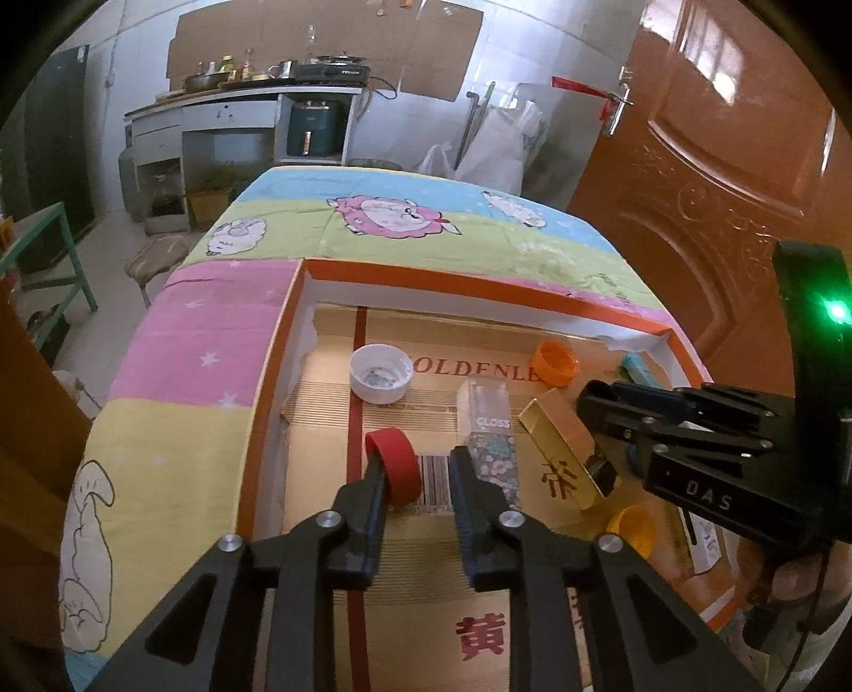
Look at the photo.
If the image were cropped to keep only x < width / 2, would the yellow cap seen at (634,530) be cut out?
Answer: Yes.
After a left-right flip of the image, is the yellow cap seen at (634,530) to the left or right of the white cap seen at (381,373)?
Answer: Left.
